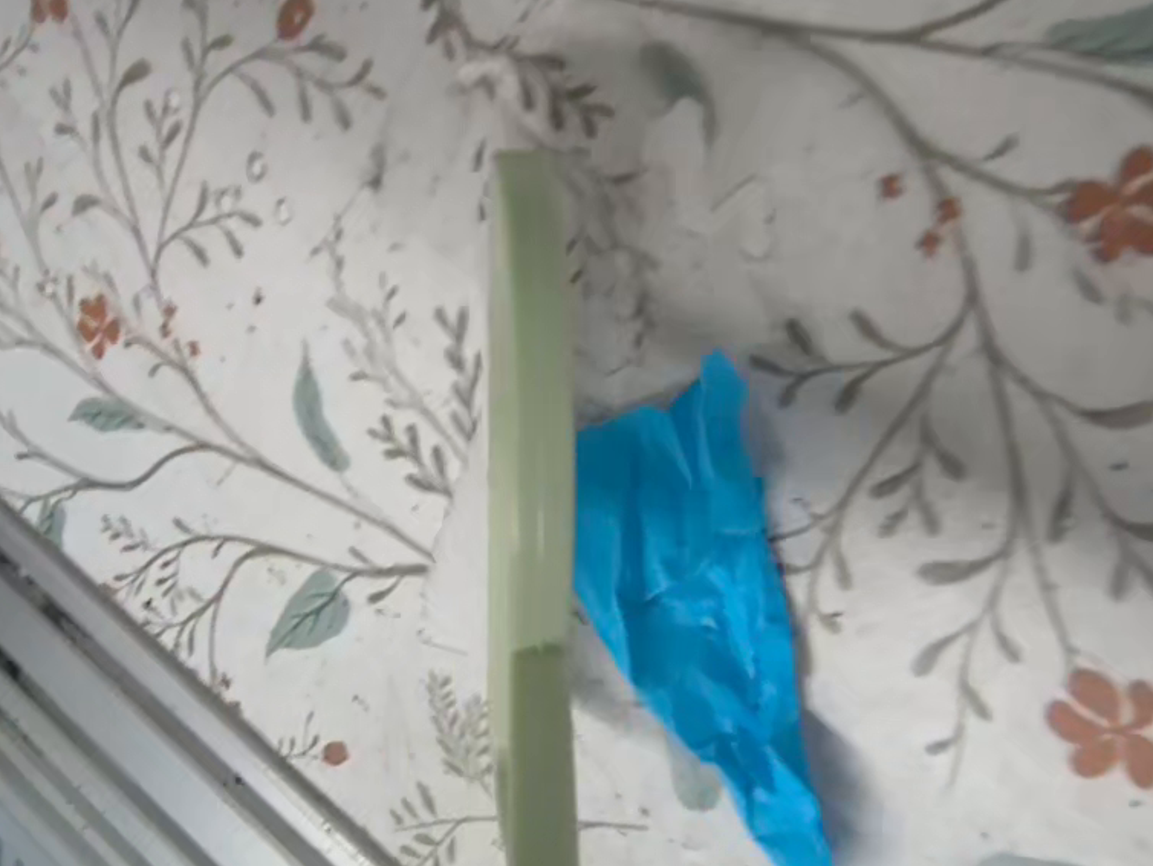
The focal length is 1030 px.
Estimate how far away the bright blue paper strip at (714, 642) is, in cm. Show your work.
Actual size: about 3.4 cm
Edges: (615, 662), (791, 627)
Size in pixels = sqrt((791 - 615)^2 + (662 - 627)^2) = 179 px
Depth = focal length * actual size / size in pixels = 1030 * 3.4 / 179 = 19.6 cm
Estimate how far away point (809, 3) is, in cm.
16.5
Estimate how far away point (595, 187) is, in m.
0.190
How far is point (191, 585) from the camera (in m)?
0.269
